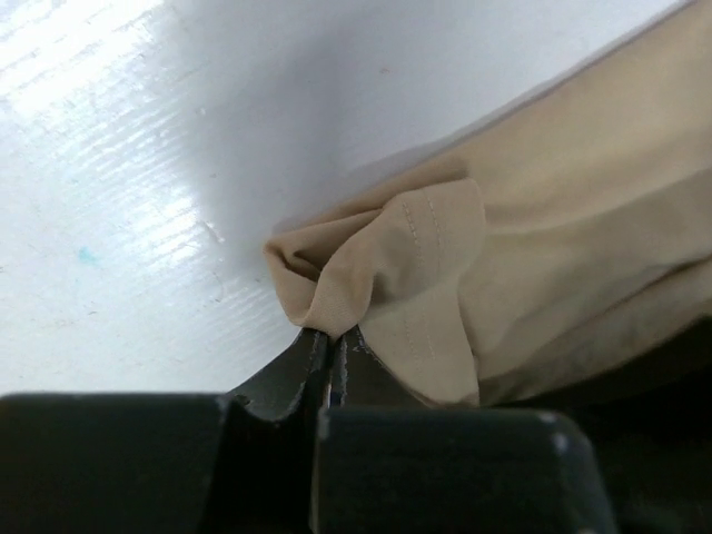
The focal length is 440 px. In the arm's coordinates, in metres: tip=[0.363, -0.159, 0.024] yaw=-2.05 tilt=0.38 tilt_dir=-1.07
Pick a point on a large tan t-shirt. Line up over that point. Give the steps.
Large tan t-shirt: pixel (517, 266)
Where the gripper would land: (329, 295)
Offset right in the picture: about 0.073 m
Offset up in the picture: about 0.007 m
Picture right, in the arm's axes = (cos(yaw), sin(yaw)) = (cos(-2.05), sin(-2.05)) = (-0.461, -0.887)
Picture up, in the arm's axes = (-sin(yaw), cos(yaw)) = (0.887, -0.461)
Move = offset right * picture right + offset up * picture up = 0.073 * (-0.461, -0.887) + 0.007 * (0.887, -0.461) = (-0.027, -0.068) m
New position = tip + move = (0.363, -0.159) + (-0.027, -0.068) = (0.336, -0.227) m
Distance to move = sqrt((-0.027)^2 + (-0.068)^2) = 0.073 m
Lined up to begin with (within 0.02 m)? 0.073 >= 0.02, so no
